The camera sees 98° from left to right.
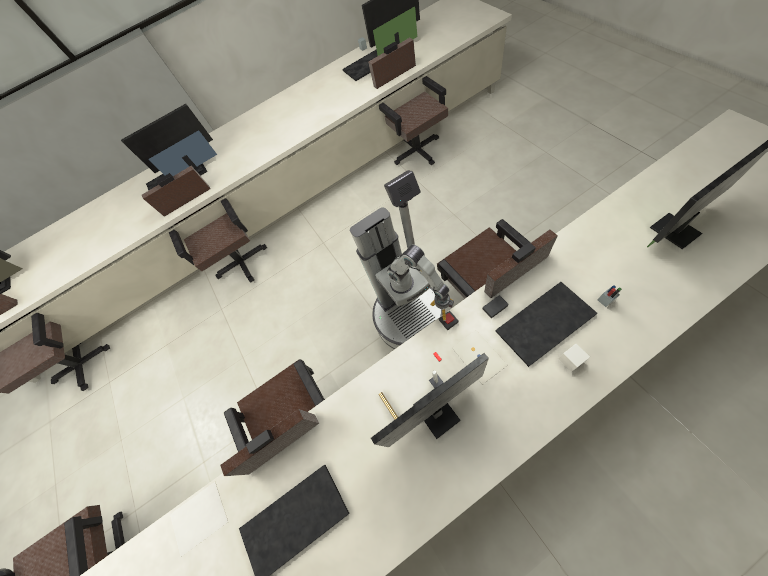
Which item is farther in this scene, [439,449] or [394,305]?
[394,305]

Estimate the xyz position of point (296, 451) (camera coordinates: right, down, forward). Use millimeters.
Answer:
(-482, 900, 1854)

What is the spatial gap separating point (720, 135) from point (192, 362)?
4467 millimetres

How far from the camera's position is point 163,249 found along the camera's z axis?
119.73 inches

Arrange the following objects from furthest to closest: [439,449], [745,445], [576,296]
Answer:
[745,445] → [576,296] → [439,449]

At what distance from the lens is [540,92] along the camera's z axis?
3.876 metres

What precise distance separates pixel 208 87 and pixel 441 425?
183.95 inches

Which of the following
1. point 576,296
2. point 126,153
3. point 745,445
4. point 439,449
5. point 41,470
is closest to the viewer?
point 439,449

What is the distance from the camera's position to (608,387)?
1721 mm

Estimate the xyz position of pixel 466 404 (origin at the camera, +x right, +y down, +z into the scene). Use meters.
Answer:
(0.442, 0.625, 1.806)

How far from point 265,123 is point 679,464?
4.219m

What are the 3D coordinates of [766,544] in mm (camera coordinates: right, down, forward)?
(2166, 1453, 1908)

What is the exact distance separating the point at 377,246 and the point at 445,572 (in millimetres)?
2074

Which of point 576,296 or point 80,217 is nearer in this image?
point 576,296

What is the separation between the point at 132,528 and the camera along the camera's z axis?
255.4cm

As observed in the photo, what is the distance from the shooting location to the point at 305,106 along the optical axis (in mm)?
3274

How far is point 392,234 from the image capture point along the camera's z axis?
2025 millimetres

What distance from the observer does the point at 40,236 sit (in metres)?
3.109

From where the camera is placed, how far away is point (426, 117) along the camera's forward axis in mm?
3231

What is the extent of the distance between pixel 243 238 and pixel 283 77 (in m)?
2.858

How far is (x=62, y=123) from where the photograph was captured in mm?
3444

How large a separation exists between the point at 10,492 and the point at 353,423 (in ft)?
10.857

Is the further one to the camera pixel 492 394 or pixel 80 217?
pixel 80 217
